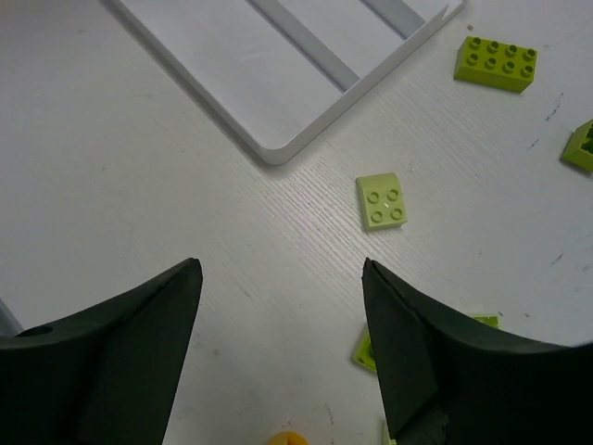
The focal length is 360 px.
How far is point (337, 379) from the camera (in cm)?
28.8
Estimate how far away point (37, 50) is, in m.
0.344
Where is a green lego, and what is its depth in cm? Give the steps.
Location: (486, 62)
Edges: (458, 56), (534, 72)
Size in pixels = √((534 - 458)² + (72 - 56)²) = 78 px
Actual size ≈ 6.6 cm
Distance from the camera = focal length × actual size / size in pixels = 360 × 6.6 / 78 = 30.5 cm
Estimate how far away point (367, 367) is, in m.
0.284
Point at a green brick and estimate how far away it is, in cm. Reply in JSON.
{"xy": [577, 153], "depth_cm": 30.5}
